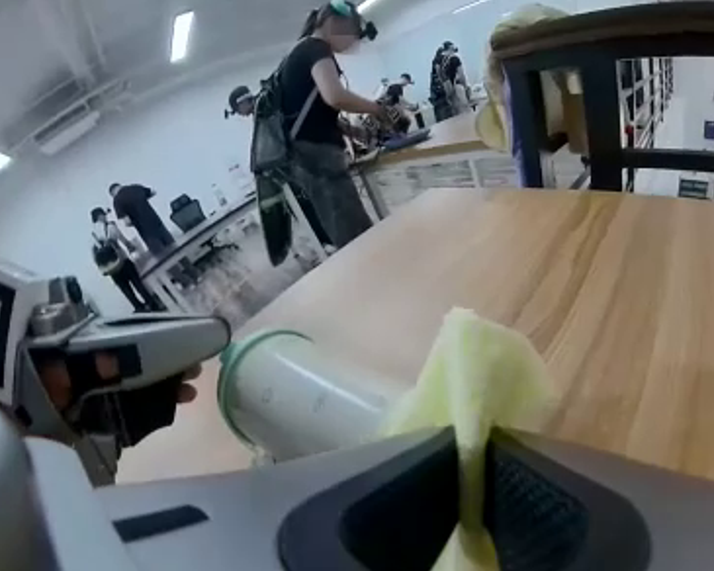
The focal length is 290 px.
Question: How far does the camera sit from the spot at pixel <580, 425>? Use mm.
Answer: Depth: 130 millimeters.

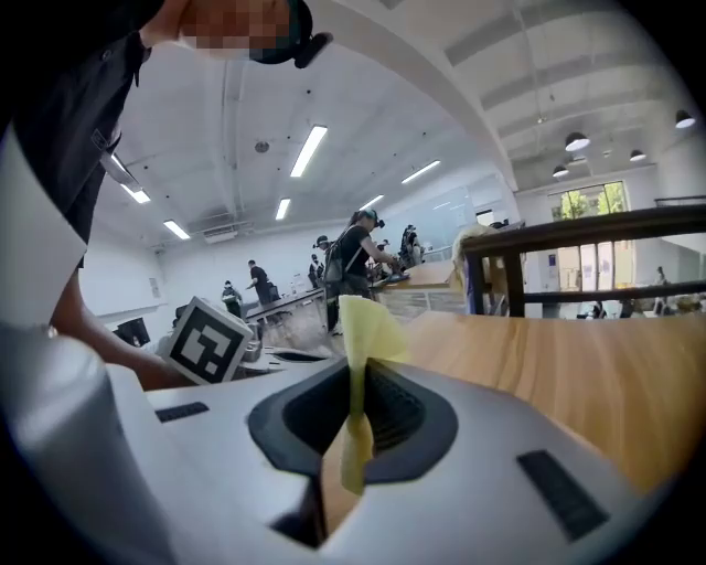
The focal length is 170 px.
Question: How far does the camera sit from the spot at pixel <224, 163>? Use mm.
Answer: Depth: 2137 millimeters.

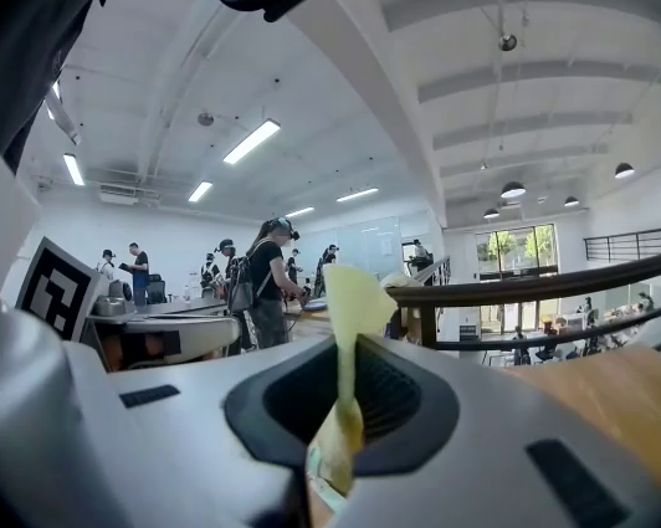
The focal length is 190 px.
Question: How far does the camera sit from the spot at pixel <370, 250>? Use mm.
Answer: Depth: 5314 millimeters.

